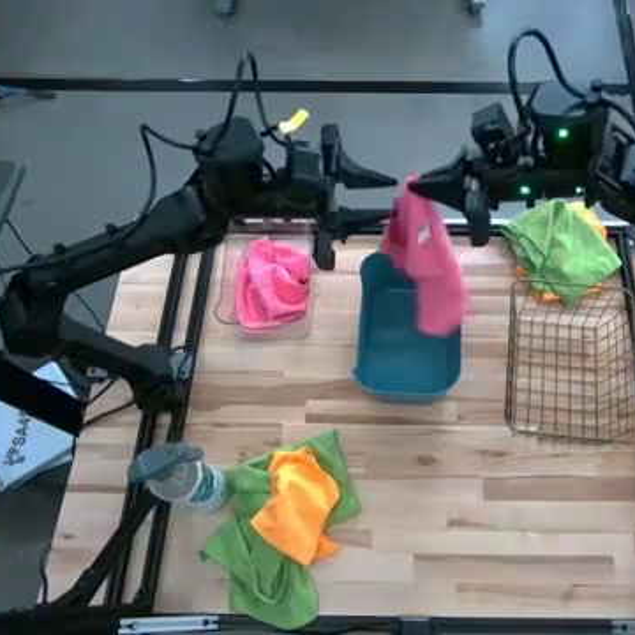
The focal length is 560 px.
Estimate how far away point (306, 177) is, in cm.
62.5
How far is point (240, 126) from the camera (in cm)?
62.4
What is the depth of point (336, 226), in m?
0.666
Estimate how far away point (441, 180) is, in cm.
64.6
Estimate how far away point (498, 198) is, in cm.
63.8
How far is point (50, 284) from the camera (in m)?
0.636
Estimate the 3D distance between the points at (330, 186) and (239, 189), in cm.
11.5
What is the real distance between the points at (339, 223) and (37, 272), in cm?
34.8
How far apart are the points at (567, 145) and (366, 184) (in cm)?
26.1
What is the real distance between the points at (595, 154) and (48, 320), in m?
0.647
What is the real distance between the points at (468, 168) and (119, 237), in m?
0.419
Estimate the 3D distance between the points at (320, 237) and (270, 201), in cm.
8.1
